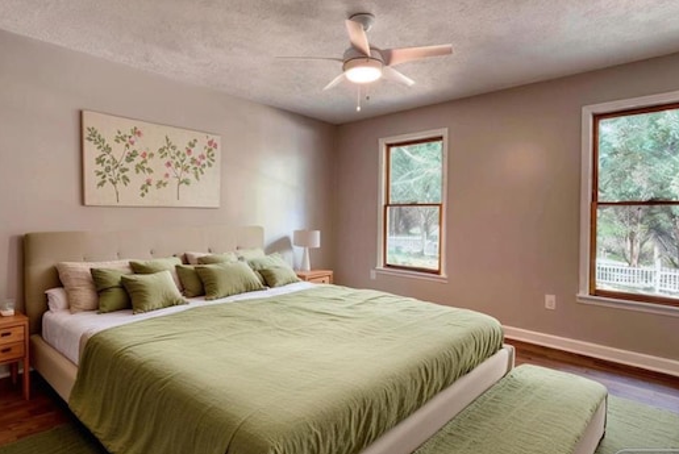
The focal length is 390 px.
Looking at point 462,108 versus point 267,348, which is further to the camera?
point 462,108

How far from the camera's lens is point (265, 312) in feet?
8.96

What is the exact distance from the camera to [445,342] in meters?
2.17

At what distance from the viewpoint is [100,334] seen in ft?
7.44

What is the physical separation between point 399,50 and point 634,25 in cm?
167

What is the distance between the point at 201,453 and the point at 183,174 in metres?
2.99

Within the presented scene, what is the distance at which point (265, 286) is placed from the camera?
12.1ft

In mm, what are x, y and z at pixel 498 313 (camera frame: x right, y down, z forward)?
(1671, 911, 4054)

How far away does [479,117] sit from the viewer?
410 centimetres

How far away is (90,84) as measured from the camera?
3.30 metres

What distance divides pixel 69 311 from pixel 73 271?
0.94ft

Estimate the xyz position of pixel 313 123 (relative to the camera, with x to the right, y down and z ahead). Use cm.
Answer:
(-34, -140, 522)

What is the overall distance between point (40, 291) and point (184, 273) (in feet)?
3.28

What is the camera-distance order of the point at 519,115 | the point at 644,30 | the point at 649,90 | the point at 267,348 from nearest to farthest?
the point at 267,348 < the point at 644,30 < the point at 649,90 < the point at 519,115

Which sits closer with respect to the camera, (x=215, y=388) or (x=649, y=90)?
(x=215, y=388)

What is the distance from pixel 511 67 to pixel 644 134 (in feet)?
4.09

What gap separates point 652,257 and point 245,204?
3.95 meters

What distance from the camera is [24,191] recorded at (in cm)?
303

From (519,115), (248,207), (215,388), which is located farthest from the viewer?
(248,207)

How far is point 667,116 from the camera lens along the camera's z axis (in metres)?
3.08

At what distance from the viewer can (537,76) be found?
11.6 feet

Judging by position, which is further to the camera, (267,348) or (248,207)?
(248,207)

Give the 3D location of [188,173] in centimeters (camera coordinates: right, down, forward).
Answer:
(-150, -54, 394)
